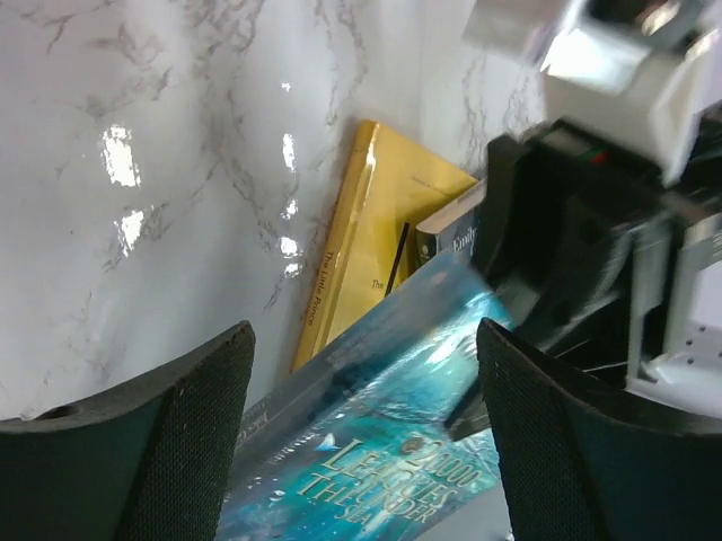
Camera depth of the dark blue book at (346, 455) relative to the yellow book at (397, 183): closer.
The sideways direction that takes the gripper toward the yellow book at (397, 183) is right.
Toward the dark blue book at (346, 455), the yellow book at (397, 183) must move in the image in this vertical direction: down.
